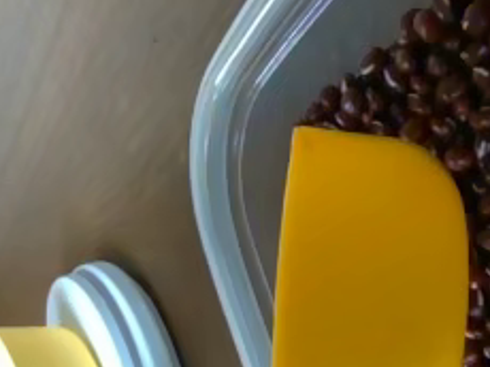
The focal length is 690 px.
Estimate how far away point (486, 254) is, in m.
0.151
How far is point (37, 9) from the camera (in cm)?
47.6
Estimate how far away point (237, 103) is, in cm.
16.8
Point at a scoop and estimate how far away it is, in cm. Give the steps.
Pixel: (371, 269)
Endpoints: (274, 328), (463, 344)
Size in the image = √((463 − 274)² + (344 − 328)²) = 190 px
Actual size ≈ 3.0 cm
Depth = focal length × actual size ÷ size in the image = 690 × 3.0 ÷ 190 = 10.9 cm
